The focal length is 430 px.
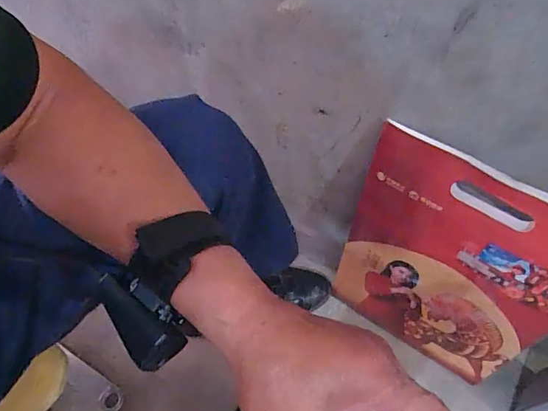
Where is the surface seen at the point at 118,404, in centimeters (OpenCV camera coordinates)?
(-24.4, 31.4, 70.0)

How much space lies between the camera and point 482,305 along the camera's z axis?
0.54 m

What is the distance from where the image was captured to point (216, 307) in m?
0.26

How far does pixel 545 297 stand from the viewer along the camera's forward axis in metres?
0.48

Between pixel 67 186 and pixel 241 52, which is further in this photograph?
pixel 241 52

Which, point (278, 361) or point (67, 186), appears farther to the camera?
point (67, 186)

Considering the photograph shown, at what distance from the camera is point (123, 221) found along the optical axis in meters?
0.28

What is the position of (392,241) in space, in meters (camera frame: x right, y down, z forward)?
(0.159, 0.048, 0.573)

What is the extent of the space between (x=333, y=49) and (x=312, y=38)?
2.4 centimetres

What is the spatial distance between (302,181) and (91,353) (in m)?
0.46

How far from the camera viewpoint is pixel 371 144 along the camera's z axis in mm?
507

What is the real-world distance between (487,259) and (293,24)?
339mm

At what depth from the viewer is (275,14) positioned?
42.1 centimetres

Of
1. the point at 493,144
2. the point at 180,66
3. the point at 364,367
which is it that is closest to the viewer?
the point at 364,367

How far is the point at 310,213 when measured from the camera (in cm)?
67.9

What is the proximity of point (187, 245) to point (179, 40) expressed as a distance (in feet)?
1.04

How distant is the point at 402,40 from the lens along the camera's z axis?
38.3 cm

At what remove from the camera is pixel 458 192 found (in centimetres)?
45.6

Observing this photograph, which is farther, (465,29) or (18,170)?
(465,29)

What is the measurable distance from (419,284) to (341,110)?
27.7cm

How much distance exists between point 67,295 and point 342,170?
343mm

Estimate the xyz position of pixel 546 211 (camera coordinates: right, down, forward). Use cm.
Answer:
(26.8, 0.6, 41.3)

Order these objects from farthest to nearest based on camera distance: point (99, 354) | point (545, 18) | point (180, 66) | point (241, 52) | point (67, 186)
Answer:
point (99, 354)
point (180, 66)
point (241, 52)
point (545, 18)
point (67, 186)
